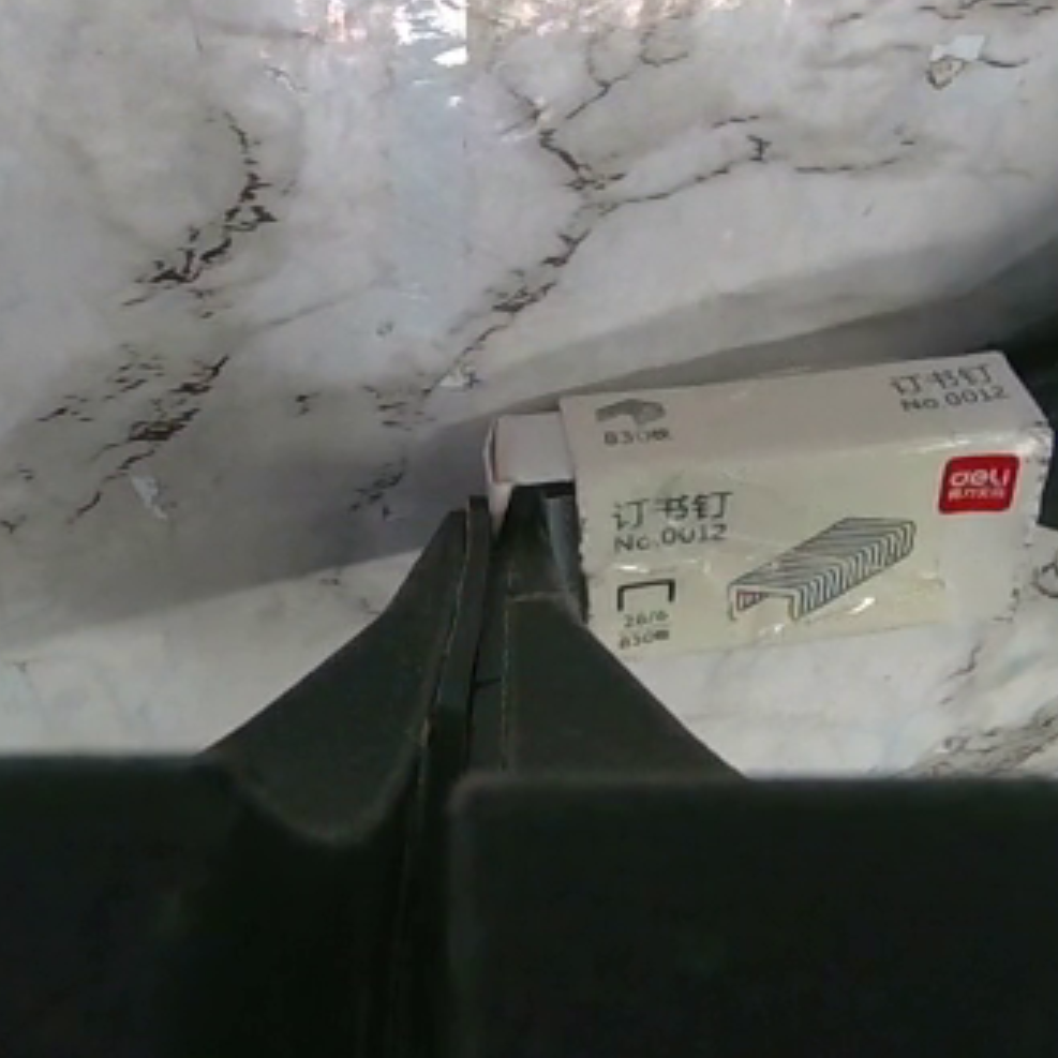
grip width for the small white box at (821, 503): 1.2 inches
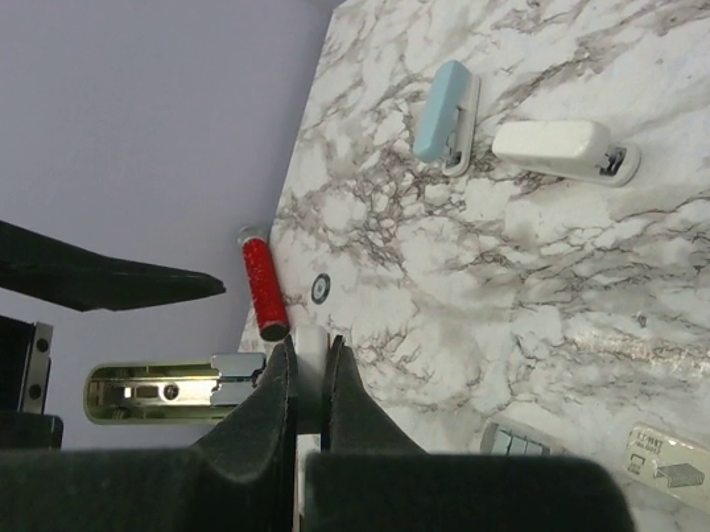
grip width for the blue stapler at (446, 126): 2.0 inches
